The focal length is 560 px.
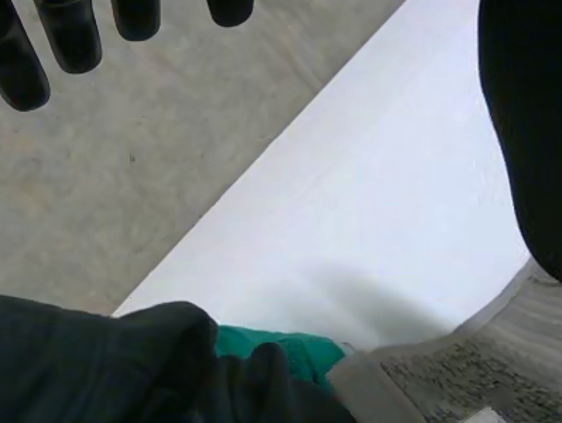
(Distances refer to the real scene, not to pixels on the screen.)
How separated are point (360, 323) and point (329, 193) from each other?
158mm

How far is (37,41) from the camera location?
20.83 inches

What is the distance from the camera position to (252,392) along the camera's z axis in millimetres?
209

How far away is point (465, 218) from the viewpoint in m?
0.30

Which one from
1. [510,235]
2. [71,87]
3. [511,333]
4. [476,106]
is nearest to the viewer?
[511,333]

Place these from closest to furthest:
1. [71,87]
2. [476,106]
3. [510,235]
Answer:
[510,235]
[476,106]
[71,87]

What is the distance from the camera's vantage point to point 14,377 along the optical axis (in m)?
0.15

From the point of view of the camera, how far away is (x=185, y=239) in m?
0.61

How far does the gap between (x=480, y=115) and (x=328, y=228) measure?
123 millimetres

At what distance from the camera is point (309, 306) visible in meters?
0.34

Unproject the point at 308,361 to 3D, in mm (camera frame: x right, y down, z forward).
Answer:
(14, 75, 276)

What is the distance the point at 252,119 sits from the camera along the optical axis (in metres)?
0.62

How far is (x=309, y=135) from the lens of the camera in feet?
1.85

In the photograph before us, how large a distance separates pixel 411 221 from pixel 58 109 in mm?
384

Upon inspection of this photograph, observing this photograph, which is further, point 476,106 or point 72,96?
point 72,96

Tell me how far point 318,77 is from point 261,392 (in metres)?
0.49

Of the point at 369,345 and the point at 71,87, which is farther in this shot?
the point at 71,87

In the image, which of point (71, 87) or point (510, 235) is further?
point (71, 87)

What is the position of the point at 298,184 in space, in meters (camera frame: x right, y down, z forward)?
(0.015, -0.023, 0.493)

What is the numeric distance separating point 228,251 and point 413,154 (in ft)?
0.63

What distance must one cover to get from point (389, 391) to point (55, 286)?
0.48m

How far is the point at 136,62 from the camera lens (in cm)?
56.8

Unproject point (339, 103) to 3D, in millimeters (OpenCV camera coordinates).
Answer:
(58, -108, 568)
